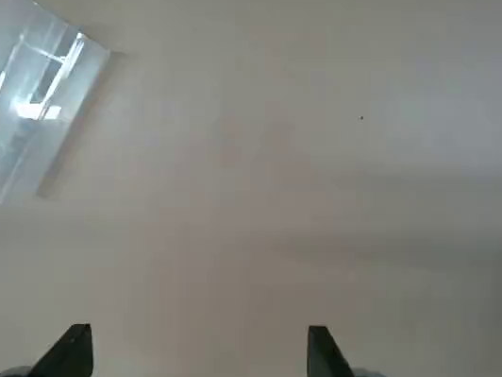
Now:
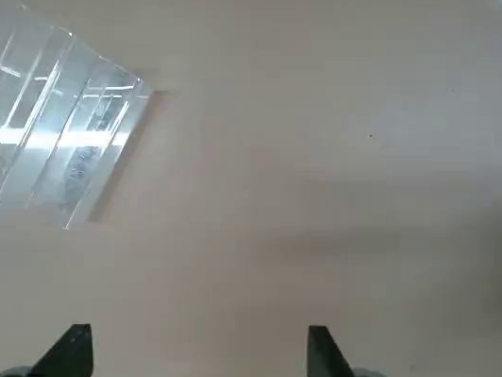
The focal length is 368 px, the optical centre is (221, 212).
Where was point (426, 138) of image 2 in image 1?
[426, 121]
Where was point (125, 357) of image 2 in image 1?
hidden
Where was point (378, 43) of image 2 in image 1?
[374, 2]
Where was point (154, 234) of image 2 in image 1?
[104, 216]
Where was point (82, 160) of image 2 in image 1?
[25, 127]
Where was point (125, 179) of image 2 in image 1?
[74, 152]
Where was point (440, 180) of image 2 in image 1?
[438, 173]
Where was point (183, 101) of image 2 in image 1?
[140, 64]
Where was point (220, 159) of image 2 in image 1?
[180, 134]
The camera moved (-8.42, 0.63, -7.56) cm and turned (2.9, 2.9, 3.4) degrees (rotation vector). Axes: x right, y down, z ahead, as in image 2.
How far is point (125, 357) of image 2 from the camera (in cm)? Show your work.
Match in image 1: hidden, so can't triangulate
Depth by eye: about 62.0 cm
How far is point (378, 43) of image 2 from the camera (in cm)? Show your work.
Match in image 1: (374, 2)
Lens distortion: small
With the camera's turn undone = (374, 2) rotated by (-2.9, -2.9, -3.4) degrees = (337, 22)
Shift in x = 337 - 378 = -41 px
Pixels from centre = 337 - 221 = 116 px
Depth = (focal length * move right - pixels from centre * move ahead) / shift = (368 * (-8.42) - 116 * (-7.56)) / (-41) = (-3098.56 - (-876.96)) / (-41) = -2221.6 / (-41) = 54.2 cm
